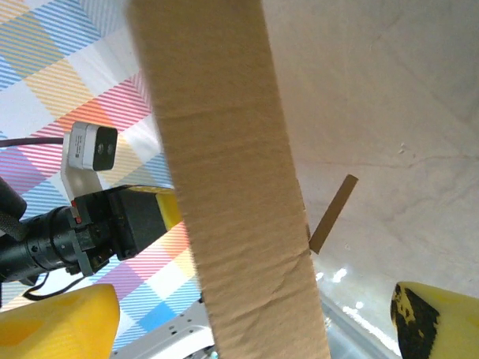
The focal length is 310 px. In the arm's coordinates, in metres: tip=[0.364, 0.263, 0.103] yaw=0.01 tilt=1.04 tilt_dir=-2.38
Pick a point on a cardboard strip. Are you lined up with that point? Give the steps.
Cardboard strip: at (237, 229)
Going straight down, the gripper lands at: (437, 141)
Error right in the picture ≈ -0.019 m
Error up in the picture ≈ 0.004 m
Picture right, in the arm's axes = (cos(yaw), sin(yaw)) = (cos(0.01), sin(0.01)) = (1.000, 0.010)
Picture up, in the arm's axes = (-sin(yaw), cos(yaw)) = (-0.010, 1.000)
Move = error right × picture right + error up × picture up = -0.019 × (1.000, 0.010) + 0.004 × (-0.010, 1.000) = (-0.019, 0.004) m
New position = tip + move = (0.364, 0.263) + (-0.019, 0.004) = (0.345, 0.267) m
Distance to move = √((-0.019)² + 0.004²) = 0.019 m
Lined up (within 0.02 m)? 0.019 < 0.02, so yes
